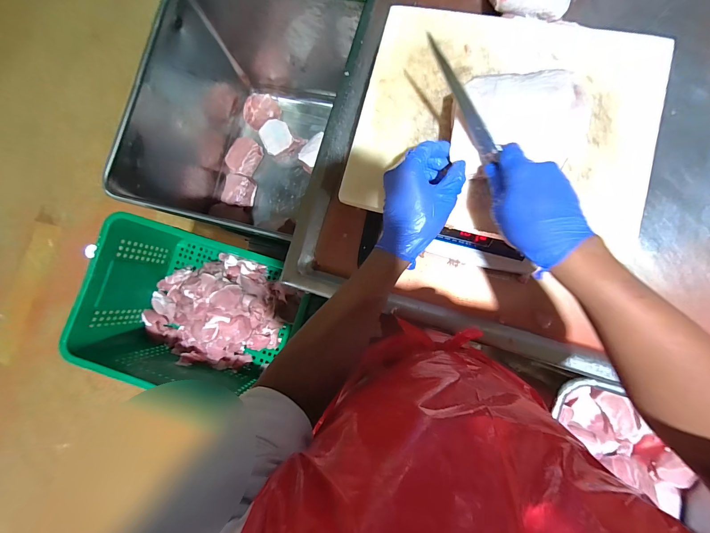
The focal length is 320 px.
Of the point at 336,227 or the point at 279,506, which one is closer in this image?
the point at 279,506

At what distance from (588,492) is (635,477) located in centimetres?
114.5

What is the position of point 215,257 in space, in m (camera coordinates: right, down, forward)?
(-0.433, -0.028, 0.995)

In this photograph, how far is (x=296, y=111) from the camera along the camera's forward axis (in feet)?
4.795

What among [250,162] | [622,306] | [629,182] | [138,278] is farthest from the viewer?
[250,162]

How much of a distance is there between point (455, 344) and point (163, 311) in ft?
2.963

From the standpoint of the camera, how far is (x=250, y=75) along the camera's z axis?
4.377 ft

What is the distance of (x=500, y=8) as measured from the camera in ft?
1.928

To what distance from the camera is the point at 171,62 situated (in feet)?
3.242

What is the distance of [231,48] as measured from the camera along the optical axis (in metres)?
1.194

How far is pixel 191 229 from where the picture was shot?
1574 millimetres

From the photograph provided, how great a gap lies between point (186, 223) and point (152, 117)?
67.5 cm

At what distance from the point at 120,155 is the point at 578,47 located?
105.0 centimetres

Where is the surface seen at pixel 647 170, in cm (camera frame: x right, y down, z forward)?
(36.4, -12.0, 39.9)

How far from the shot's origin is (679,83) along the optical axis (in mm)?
594

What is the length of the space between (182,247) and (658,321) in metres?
1.082

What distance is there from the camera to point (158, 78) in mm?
962

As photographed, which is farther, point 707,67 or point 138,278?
point 138,278

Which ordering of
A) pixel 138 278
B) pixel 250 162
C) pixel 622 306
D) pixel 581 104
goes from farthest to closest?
pixel 250 162, pixel 138 278, pixel 581 104, pixel 622 306

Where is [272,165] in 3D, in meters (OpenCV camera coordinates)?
(-0.346, -0.425, 1.346)

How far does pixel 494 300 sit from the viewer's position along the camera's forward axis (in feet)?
1.902

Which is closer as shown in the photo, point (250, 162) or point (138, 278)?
point (138, 278)

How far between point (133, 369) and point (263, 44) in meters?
1.224
